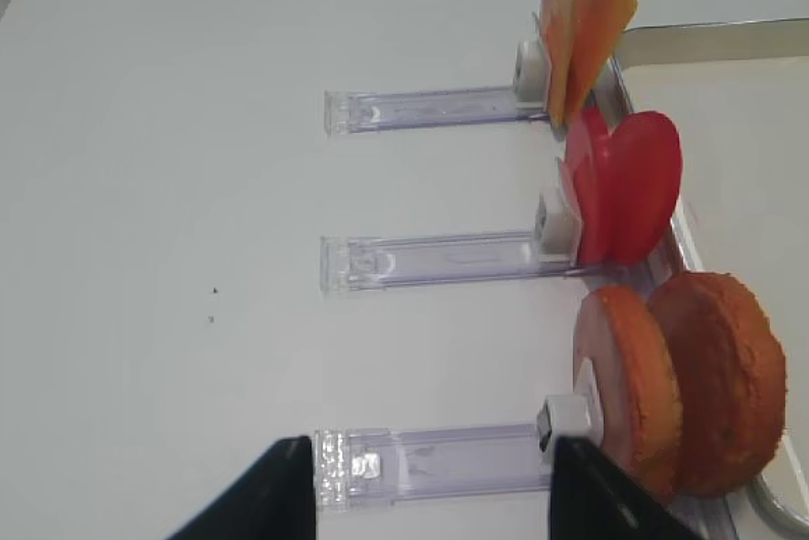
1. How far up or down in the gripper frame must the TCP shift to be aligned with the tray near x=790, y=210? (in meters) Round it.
down: 0.03 meters
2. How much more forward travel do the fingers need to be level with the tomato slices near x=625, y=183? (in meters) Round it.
0.24 meters
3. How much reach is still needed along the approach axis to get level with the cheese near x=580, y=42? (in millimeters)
346 millimeters
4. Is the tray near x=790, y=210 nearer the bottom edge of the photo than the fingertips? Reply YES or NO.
NO
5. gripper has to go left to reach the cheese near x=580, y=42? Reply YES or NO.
NO
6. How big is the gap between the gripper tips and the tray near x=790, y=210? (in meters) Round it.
0.38 meters
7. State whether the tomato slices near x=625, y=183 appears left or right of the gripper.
right
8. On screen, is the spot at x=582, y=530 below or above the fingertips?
below
